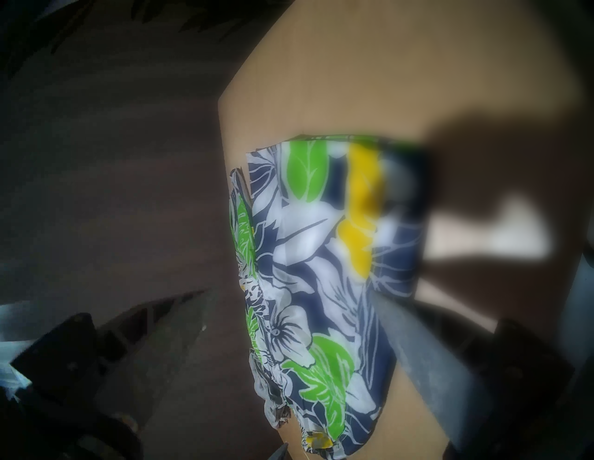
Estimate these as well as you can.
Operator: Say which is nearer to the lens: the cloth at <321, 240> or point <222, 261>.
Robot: The cloth at <321, 240>, I think.
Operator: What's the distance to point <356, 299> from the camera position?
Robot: That's 17.0cm.
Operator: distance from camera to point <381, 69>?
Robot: The camera is 11.5cm from point <381, 69>.
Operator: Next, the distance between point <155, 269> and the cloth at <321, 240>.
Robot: It's about 106.4cm.
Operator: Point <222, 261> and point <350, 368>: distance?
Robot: 103.9cm
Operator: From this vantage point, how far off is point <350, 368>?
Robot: Its depth is about 19.9cm.
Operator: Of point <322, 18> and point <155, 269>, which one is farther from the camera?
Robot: That would be point <155, 269>.
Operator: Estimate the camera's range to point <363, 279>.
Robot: Roughly 16.3cm from the viewpoint.
